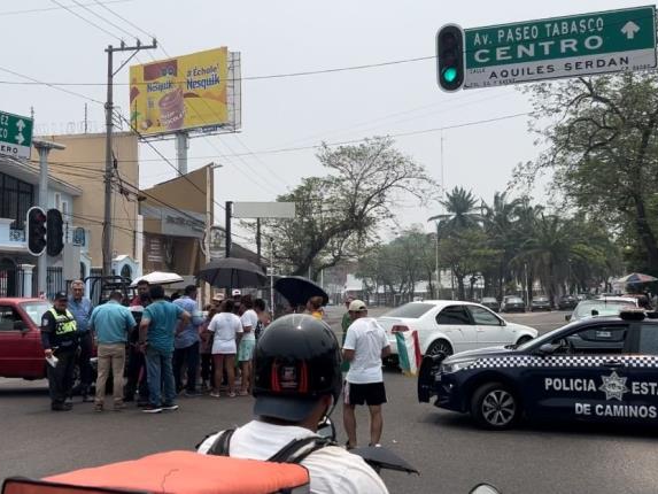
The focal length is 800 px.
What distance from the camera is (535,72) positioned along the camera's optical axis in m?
12.9

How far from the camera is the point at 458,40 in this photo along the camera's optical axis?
13098 millimetres

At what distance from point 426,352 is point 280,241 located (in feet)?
117

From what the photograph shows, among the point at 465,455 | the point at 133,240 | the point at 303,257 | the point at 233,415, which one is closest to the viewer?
the point at 465,455

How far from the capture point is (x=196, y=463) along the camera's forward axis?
207cm

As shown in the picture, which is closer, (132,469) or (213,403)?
(132,469)

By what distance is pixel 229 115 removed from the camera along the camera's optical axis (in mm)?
50699

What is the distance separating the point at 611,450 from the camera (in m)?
8.80

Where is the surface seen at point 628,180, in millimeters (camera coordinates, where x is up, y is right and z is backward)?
(2638, 11973, -32270)

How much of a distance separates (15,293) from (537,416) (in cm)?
2466

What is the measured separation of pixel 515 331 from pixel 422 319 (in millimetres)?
2230

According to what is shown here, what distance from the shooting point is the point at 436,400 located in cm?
1036

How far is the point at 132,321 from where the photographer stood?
11.5 metres

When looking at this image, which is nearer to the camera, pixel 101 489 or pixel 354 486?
pixel 101 489

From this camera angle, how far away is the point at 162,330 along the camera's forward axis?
1142cm

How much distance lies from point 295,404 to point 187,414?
9.24 m

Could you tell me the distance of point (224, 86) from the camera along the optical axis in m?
50.6

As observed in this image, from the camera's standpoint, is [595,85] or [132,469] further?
[595,85]

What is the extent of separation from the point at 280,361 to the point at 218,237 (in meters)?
56.3

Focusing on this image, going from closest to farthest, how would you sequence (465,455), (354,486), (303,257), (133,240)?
(354,486) < (465,455) < (133,240) < (303,257)

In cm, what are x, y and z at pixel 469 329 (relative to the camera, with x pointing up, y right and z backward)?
(-174, 297, -1706)

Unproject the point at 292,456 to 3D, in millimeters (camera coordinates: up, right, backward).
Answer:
(-578, -101, -2207)

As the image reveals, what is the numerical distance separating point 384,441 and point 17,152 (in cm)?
1282
